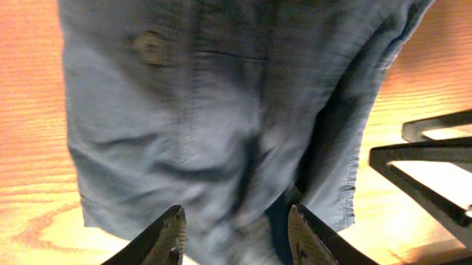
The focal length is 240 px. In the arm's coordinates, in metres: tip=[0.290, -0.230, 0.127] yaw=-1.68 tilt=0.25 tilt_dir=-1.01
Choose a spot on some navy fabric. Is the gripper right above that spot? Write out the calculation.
Navy fabric: pixel (222, 88)
Where the gripper would land: (208, 126)
Gap right in the picture: about 0.013 m
Gap up in the picture: about 0.035 m
Picture right, in the arm's axes = (cos(yaw), sin(yaw)) = (cos(-1.68), sin(-1.68)) = (-0.109, -0.994)
Picture up, in the arm's axes = (-sin(yaw), cos(yaw)) = (0.994, -0.109)
Move = gap right * picture right + gap up * picture up = 0.013 * (-0.109, -0.994) + 0.035 * (0.994, -0.109) = (0.033, -0.017) m
Target = tip + move = (0.290, -0.230) + (0.033, -0.017) = (0.323, -0.247) m
Distance to move = sqrt(0.033^2 + (-0.017)^2) = 0.037 m
Lined up (within 0.02 m)? 0.037 >= 0.02, so no
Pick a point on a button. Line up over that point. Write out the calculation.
Button: pixel (150, 45)
Where the gripper would land: (208, 126)
Gap right in the picture: about -0.045 m
Gap up in the picture: about 0.071 m
Picture right, in the arm's axes = (cos(yaw), sin(yaw)) = (cos(-1.68), sin(-1.68)) = (-0.109, -0.994)
Picture up, in the arm's axes = (-sin(yaw), cos(yaw)) = (0.994, -0.109)
Move = gap right * picture right + gap up * picture up = -0.045 * (-0.109, -0.994) + 0.071 * (0.994, -0.109) = (0.075, 0.037) m
Target = tip + move = (0.290, -0.230) + (0.075, 0.037) = (0.365, -0.193) m
Distance to move = sqrt(0.075^2 + 0.037^2) = 0.084 m
Lined up before moving (within 0.02 m)? 0.084 >= 0.02, so no
